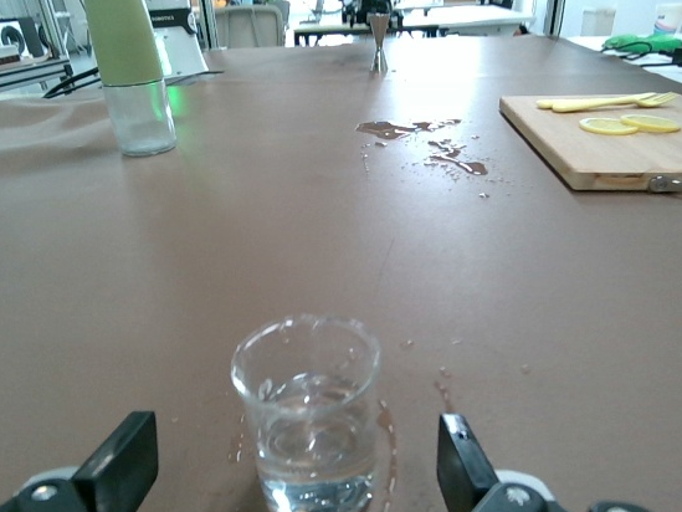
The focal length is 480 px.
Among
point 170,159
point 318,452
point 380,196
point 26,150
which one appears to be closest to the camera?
point 318,452

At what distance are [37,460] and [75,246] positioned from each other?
0.210 meters

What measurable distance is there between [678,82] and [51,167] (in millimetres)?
969

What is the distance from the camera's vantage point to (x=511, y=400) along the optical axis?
0.704 feet

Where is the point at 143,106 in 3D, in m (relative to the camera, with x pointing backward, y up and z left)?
(-0.557, 0.176, 0.232)

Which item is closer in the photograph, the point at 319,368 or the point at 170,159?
the point at 319,368

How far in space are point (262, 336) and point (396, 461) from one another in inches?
4.03

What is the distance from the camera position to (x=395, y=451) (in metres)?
0.194

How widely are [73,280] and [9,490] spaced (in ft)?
0.544

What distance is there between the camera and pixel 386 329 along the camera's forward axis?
0.263 meters

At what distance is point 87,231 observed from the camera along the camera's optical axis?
39.1cm

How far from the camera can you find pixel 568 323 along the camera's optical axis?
261mm

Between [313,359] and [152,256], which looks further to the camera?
[152,256]

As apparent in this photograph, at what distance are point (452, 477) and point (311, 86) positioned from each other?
90.6cm

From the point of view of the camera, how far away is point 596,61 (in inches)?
41.79

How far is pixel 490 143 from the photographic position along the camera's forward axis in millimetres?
555

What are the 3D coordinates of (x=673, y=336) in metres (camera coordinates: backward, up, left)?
(-0.248, -0.041, -0.171)

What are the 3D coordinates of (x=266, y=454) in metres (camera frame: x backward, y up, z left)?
(-0.192, -0.079, 0.030)

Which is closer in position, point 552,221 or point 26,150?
point 552,221

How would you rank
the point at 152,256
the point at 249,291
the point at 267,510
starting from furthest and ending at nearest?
the point at 152,256 > the point at 249,291 > the point at 267,510

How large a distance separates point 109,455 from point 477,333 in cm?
18.9

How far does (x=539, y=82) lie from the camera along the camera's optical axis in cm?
87.3

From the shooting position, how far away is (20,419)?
21.5 centimetres
